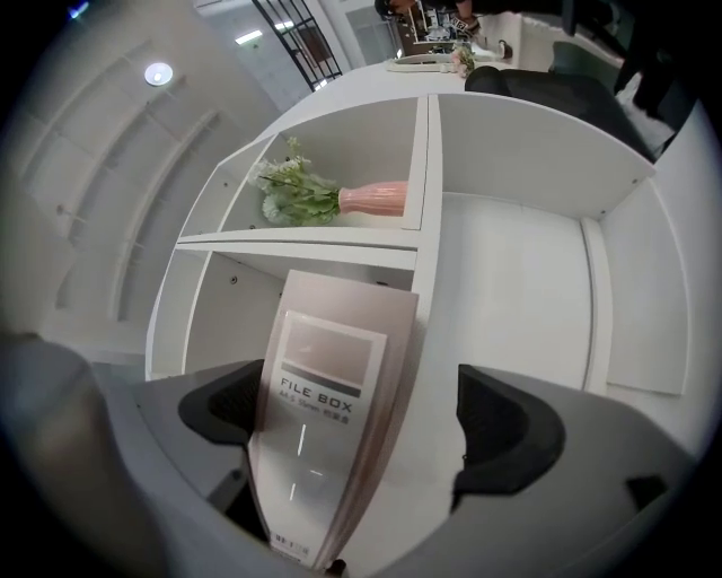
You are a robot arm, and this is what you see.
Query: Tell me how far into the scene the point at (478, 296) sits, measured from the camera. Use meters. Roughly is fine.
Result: 0.31 m
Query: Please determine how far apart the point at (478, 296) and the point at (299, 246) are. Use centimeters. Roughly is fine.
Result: 35 cm
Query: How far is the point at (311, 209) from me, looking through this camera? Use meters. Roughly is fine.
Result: 0.28 m
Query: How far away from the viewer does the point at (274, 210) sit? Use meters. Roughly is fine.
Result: 0.29 m
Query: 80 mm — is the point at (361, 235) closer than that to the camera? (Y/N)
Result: N
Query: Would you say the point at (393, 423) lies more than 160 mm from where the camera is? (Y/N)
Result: N
